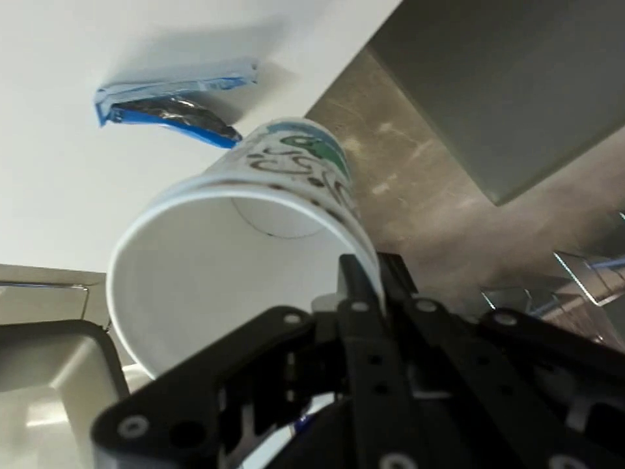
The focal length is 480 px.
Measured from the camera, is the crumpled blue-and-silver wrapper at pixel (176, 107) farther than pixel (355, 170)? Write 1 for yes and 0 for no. 0
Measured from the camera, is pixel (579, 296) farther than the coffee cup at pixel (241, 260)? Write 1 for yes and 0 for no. 1
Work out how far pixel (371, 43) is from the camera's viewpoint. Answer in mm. 639 mm
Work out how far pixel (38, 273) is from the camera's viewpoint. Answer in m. 1.831 m
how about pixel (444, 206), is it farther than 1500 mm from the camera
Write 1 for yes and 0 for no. 1
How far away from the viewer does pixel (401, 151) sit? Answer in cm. 181.0 cm
